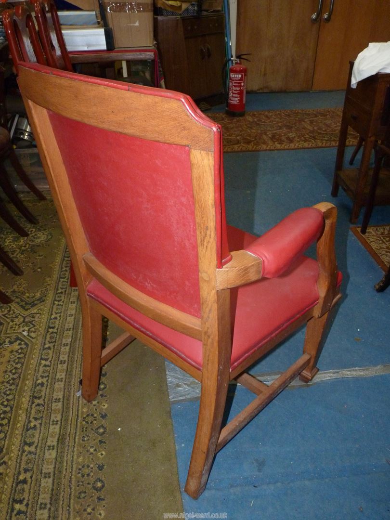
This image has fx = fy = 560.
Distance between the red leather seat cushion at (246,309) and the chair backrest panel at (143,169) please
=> 2.0 feet
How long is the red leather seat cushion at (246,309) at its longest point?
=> 1.9 feet
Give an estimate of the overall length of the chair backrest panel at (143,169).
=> 2.3 feet
